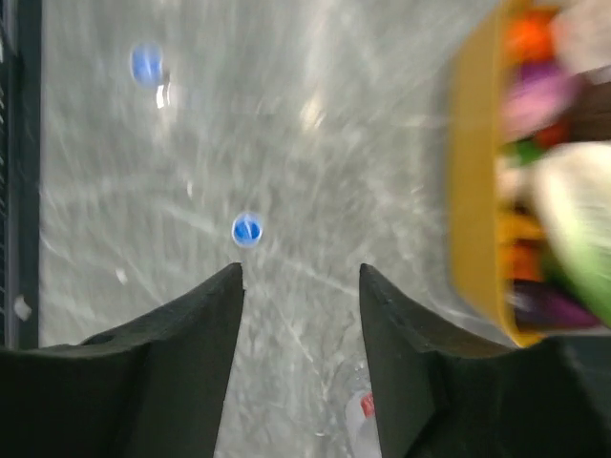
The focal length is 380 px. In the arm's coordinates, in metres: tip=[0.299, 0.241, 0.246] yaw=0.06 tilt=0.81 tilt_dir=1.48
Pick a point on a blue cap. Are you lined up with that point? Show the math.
Blue cap: pixel (246, 231)
Where the gripper would land if it went straight down: (276, 229)
Offset right in the image: about -0.028 m
Offset up in the image: about -0.001 m
Image right, in the arm's axes = (cos(yaw), sin(yaw)) = (cos(0.06), sin(0.06)) = (0.998, 0.060)
Image up, in the arm's axes = (-sin(yaw), cos(yaw)) = (-0.060, 0.998)
Move = offset right * image right + offset up * image up = -0.028 * (0.998, 0.060) + (-0.001) * (-0.060, 0.998) = (-0.028, -0.003) m
Target = tip + move = (0.299, 0.241) + (-0.028, -0.003) = (0.271, 0.238) m
Distance to move = sqrt((-0.028)^2 + (-0.003)^2) = 0.028 m
Lined up (within 0.02 m)? 0.028 >= 0.02, so no
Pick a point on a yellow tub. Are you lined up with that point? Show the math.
Yellow tub: pixel (482, 66)
Where the gripper would land if it went straight down: (276, 229)
Offset right in the image: about 0.164 m
Offset up in the image: about 0.136 m
Image right, in the arm's axes = (cos(yaw), sin(yaw)) = (cos(0.06), sin(0.06)) = (0.998, 0.060)
Image up, in the arm's axes = (-sin(yaw), cos(yaw)) = (-0.060, 0.998)
Move = offset right * image right + offset up * image up = 0.164 * (0.998, 0.060) + 0.136 * (-0.060, 0.998) = (0.156, 0.146) m
Target = tip + move = (0.299, 0.241) + (0.156, 0.146) = (0.455, 0.387) m
Distance to move = sqrt(0.156^2 + 0.146^2) = 0.214 m
Lined up (within 0.02 m)? 0.214 >= 0.02, so no
